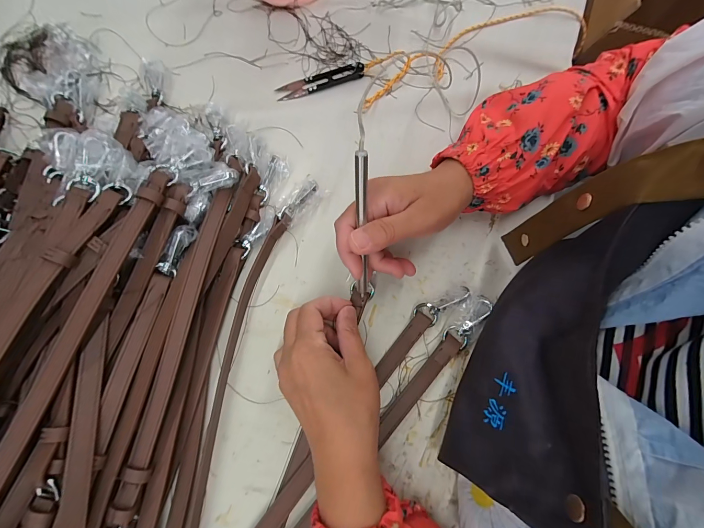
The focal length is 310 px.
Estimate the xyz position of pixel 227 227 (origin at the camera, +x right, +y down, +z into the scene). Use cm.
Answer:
(-12.2, -3.5, 30.4)

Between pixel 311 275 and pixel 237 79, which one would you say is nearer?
pixel 311 275

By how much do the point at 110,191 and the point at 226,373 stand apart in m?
0.190

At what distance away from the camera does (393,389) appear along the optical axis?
0.932 feet

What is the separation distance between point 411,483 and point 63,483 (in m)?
0.259

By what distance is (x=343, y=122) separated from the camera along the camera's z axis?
1.148 feet

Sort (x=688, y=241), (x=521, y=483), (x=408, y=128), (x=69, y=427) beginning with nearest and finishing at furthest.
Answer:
(x=688, y=241)
(x=521, y=483)
(x=69, y=427)
(x=408, y=128)

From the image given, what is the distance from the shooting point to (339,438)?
0.694 ft

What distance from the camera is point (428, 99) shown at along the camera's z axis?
349 mm

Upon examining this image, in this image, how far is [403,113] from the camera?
351mm

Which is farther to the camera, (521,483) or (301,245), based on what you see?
(301,245)

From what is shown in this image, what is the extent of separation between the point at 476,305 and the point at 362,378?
12.8 centimetres

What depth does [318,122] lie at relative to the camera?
1.149 feet

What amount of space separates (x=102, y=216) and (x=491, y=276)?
0.352m

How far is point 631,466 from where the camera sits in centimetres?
15.6

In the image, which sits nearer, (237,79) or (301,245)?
(301,245)

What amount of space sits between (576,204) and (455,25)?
11.41 inches

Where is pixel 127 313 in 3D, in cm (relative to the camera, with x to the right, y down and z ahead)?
(-18.9, 4.2, 26.3)

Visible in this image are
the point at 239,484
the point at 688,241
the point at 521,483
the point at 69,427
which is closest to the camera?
the point at 688,241

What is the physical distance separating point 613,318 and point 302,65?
38.7cm

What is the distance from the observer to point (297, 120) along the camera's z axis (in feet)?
1.151

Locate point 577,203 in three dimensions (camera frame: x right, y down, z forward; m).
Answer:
(0.149, -0.040, 0.205)

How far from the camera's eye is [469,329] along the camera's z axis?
0.286 meters
